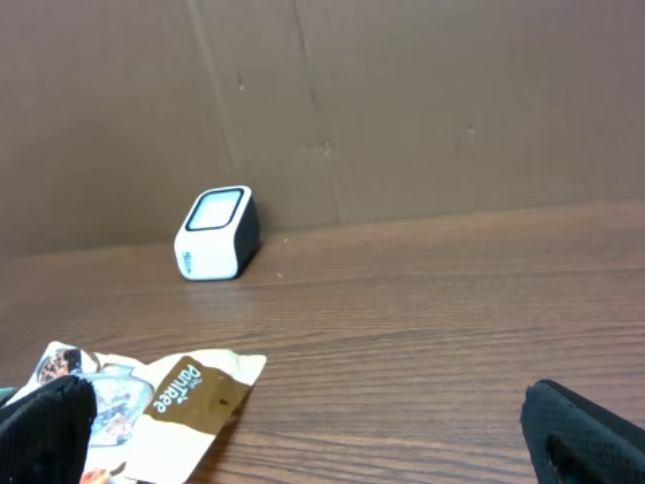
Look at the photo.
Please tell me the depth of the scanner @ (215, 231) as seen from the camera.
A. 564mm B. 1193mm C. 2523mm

A

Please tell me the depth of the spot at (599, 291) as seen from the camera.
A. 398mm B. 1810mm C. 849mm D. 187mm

A

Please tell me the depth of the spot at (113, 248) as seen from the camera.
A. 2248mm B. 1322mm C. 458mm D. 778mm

D

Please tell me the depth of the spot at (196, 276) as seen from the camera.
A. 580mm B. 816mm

A

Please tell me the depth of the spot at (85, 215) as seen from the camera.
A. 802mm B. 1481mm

A

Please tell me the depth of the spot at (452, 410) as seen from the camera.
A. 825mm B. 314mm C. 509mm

B

